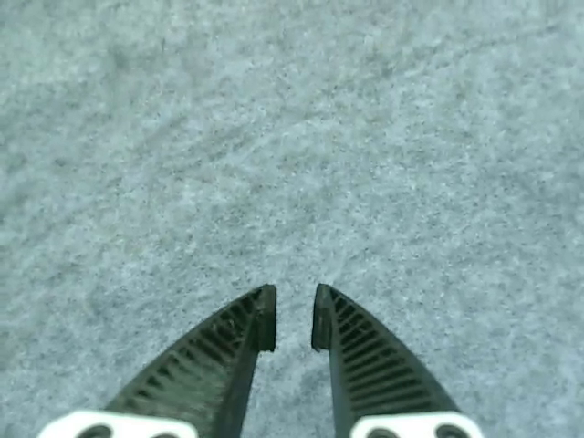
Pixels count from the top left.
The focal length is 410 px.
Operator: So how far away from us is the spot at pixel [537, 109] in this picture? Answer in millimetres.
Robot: 164
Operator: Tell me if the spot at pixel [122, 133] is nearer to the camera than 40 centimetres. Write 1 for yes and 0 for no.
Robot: 1
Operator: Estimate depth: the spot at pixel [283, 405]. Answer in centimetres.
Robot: 14.6
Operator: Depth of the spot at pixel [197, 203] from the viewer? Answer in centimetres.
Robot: 16.4
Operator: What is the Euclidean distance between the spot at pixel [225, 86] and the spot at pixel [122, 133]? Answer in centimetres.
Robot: 4.8
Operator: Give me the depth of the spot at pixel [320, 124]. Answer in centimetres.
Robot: 16.9
